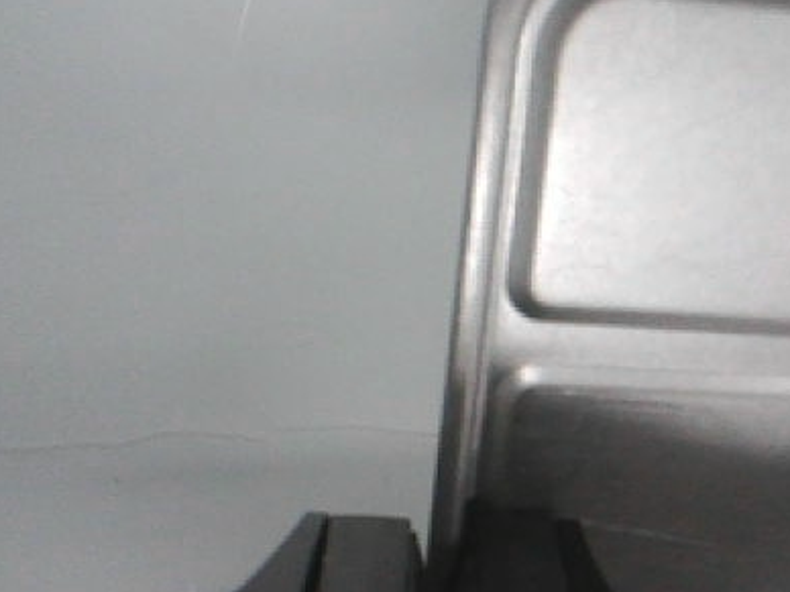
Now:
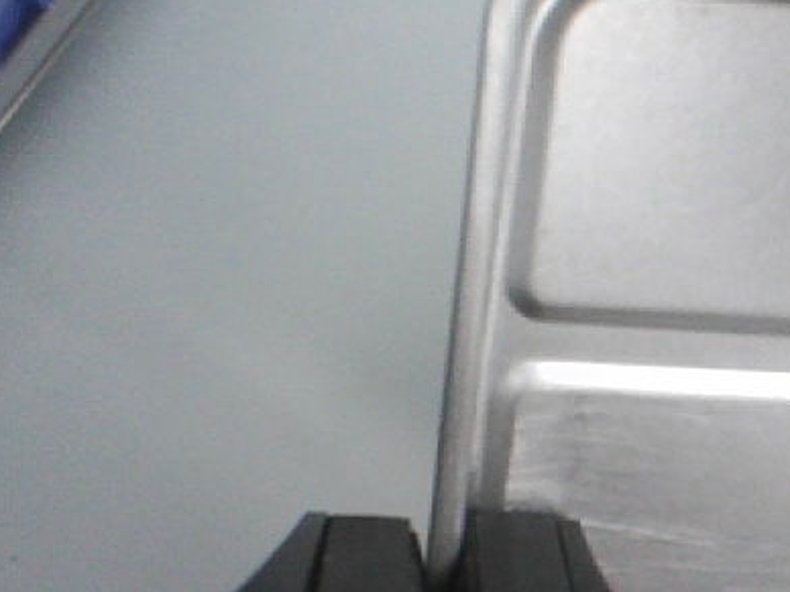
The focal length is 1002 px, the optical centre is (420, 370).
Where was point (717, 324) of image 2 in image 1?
[721, 328]
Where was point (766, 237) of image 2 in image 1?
[771, 239]
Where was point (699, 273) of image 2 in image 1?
[703, 276]
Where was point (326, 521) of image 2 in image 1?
on the gripper
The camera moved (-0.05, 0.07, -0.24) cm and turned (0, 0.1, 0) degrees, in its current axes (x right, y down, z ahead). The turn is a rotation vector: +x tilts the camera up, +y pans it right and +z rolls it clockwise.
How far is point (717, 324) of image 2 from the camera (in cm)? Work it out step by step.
In image 1: (721, 328)
Lens distortion: small
Without the rotation = (721, 328) rotated by (0, -0.1, 0) degrees = (719, 328)
Disparity in y = 328 - 324 = 4 px, too small to triangulate
Estimated depth: about 12.8 cm
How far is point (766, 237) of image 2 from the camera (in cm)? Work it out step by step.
In image 1: (771, 239)
Lens distortion: small
Without the rotation = (771, 239) rotated by (0, -0.1, 0) degrees = (769, 239)
Disparity in x = 769 - 766 = 3 px, too small to triangulate
Estimated depth: about 12.6 cm
